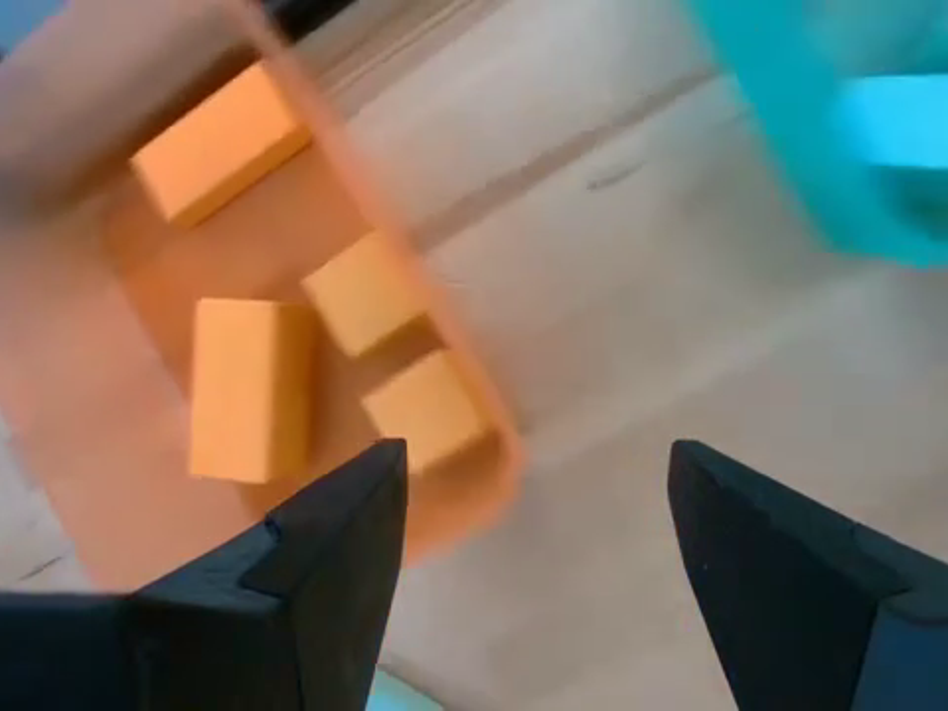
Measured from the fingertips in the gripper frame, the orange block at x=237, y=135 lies 9.9 cm left, 5.4 cm up and 14.1 cm forward.
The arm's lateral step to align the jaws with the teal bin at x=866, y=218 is 8.5 cm right.
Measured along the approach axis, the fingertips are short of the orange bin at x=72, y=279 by 14.1 cm.
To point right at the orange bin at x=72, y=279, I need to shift 17.0 cm left and 0.2 cm up.
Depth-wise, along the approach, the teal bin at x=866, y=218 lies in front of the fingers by 6.8 cm.
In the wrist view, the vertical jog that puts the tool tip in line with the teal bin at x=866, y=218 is 3.4 cm up.
